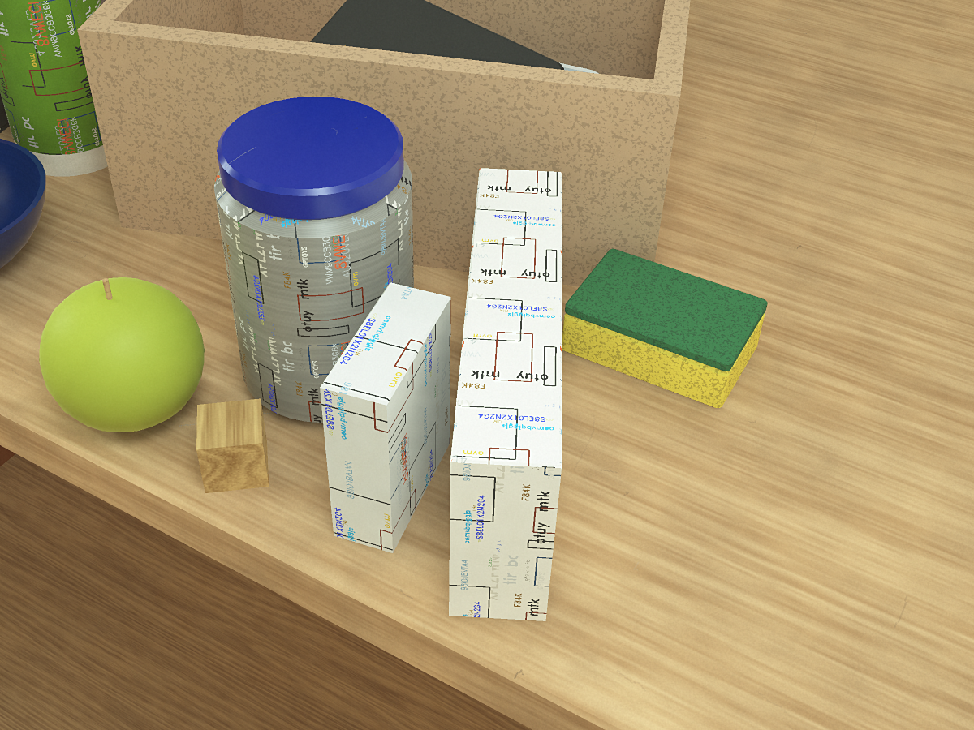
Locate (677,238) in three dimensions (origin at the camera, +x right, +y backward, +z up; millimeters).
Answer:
(109, -667, 73)

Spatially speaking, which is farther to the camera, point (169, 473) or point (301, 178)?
point (169, 473)

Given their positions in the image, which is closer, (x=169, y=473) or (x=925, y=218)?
(x=169, y=473)

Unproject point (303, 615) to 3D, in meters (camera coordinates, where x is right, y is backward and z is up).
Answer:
(-0.189, -1.195, -0.258)

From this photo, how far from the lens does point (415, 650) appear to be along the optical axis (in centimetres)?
47.4

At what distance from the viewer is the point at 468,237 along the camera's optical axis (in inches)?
24.48

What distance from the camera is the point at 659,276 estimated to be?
588 mm

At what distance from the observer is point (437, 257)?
2.081 ft

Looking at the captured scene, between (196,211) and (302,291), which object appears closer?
(302,291)

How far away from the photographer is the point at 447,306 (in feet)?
1.571

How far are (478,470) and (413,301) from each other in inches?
3.80

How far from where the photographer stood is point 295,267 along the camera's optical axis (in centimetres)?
47.9

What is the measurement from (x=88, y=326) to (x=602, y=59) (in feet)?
1.279

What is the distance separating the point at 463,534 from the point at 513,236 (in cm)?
14.2

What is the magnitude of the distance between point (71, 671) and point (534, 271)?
848mm

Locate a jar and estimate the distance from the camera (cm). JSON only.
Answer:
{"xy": [309, 238], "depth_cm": 46.9}

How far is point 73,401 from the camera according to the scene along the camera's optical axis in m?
0.505

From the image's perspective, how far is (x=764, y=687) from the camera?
1.470ft

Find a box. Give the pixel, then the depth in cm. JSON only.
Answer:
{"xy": [388, 415], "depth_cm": 43.7}
